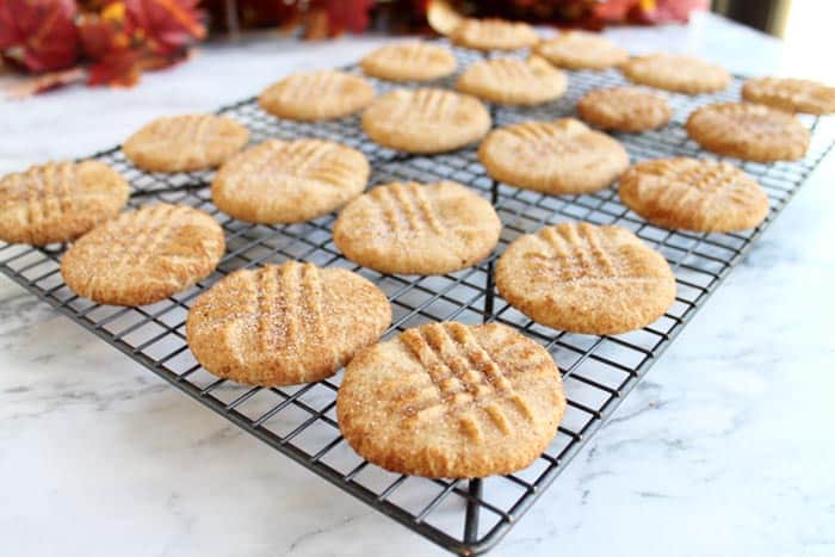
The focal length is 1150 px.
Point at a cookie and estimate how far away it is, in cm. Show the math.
Location: (451, 401)
Edge pixels: (336, 408), (563, 396)
Span in pixels = sqrt((563 - 336)^2 + (408 - 396)^2) = 227 px
Actual span: about 6.4 cm
Distance from the camera = focal length * actual span / span in pixels = 1150 * 6.4 / 227 = 32.4 cm
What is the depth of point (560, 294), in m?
0.372
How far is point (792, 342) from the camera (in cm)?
39.6
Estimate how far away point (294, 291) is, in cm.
37.3
